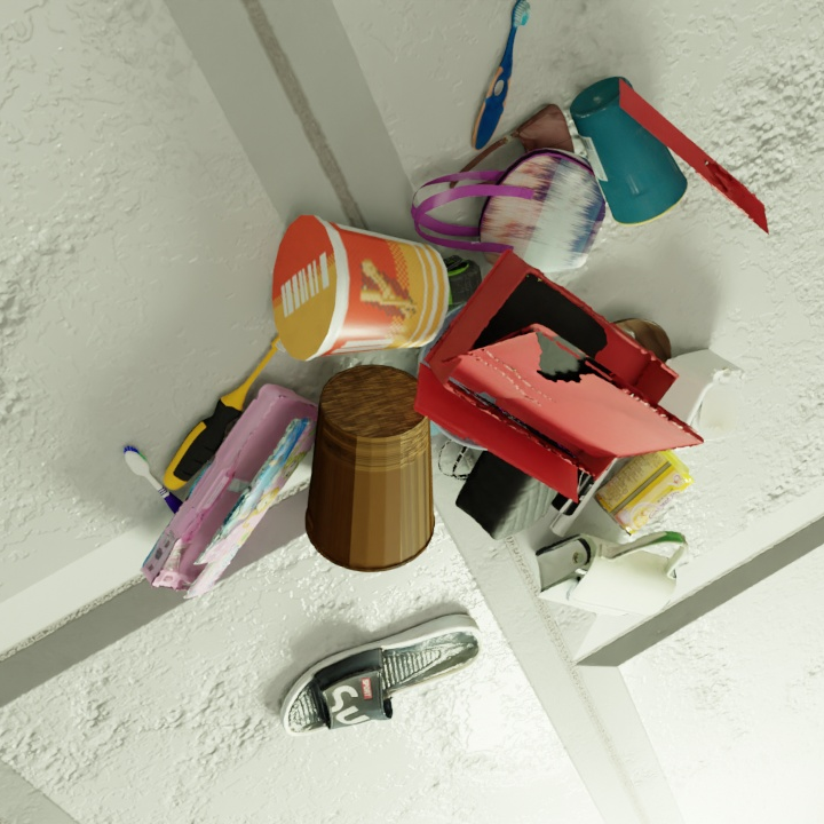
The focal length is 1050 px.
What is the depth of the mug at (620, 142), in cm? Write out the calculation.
Endpoints: (600, 80), (657, 217)
Physical span ≈ 13.9 cm
Span in pixels = √((657 - 600)² + (217 - 80)²) = 148 px
Depth = focal length · physical span / span in pixels = 1050 · 13.9 / 148 = 98.6 cm
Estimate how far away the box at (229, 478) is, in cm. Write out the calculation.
Endpoints: (299, 395), (169, 589)
Physical span ≈ 22.7 cm
Span in pixels = √((299 - 169)² + (589 - 395)²) = 234 px
Depth = focal length · physical span / span in pixels = 1050 · 22.7 / 234 = 101.9 cm
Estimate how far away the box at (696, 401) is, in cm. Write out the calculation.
Endpoints: (704, 349), (704, 442)
Physical span ≈ 10.2 cm
Span in pixels = 442 - 349 = 93 px
Depth = focal length · physical span / span in pixels = 1050 · 10.2 / 93 = 115.2 cm
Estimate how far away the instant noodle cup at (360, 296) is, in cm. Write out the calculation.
Endpoints: (272, 287), (449, 287)
Physical span ≈ 15.8 cm
Span in pixels = 449 - 272 = 177 px
Depth = focal length · physical span / span in pixels = 1050 · 15.8 / 177 = 93.7 cm
